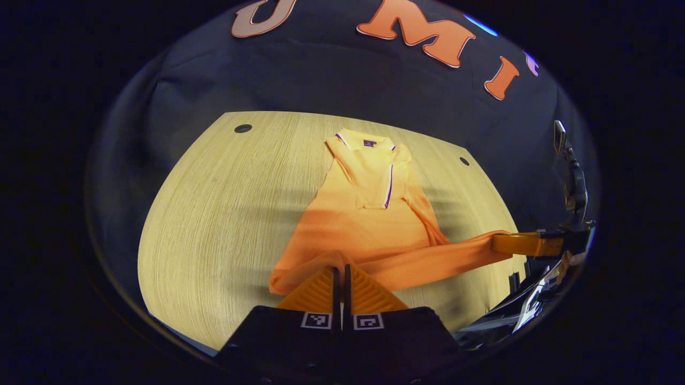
1. From where the camera stands, is the light wood table at <214, 214> or the spot at pixel <490, 191> closer?
the light wood table at <214, 214>
2. Any idea how far the light wood table at <214, 214> is from the spot at pixel <307, 76>? [inches]
20.5 inches
3. Depth reading at the orange shirt at <369, 224>? [inches]
11.8 inches
